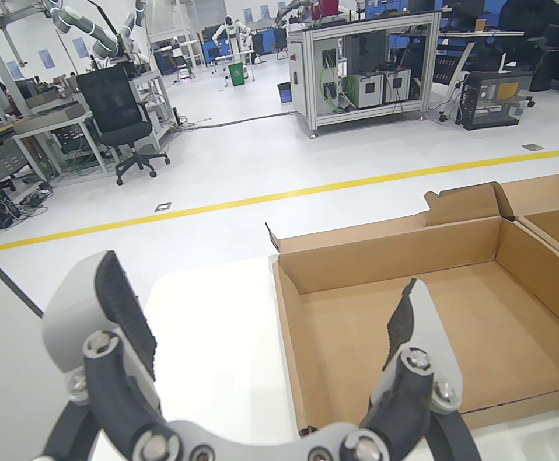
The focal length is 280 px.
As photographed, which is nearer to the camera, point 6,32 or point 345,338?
point 345,338

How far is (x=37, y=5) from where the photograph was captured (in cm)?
285.1

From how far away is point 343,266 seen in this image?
395 millimetres

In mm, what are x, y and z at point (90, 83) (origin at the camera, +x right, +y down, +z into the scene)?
(-1802, -1408, 2628)

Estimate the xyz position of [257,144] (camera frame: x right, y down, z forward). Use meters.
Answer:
(-0.238, -0.920, 3.117)

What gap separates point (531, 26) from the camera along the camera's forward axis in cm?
263.5

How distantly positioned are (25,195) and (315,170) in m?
3.232

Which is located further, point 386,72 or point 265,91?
point 265,91

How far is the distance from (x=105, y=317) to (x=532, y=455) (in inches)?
13.35

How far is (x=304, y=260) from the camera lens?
0.389m

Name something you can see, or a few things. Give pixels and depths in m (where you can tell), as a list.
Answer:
- smooth white table (210, 331): 0.369 m
- shallow cardboard box (480, 327): 0.320 m
- black mesh office chair (121, 111)

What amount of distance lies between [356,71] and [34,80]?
12.929 ft

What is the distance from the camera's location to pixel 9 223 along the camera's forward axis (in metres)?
2.533

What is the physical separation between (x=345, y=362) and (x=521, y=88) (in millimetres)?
3602

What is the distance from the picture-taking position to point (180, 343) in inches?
14.06

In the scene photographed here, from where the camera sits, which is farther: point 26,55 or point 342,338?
point 26,55

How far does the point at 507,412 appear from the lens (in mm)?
224

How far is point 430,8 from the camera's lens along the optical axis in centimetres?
288.2
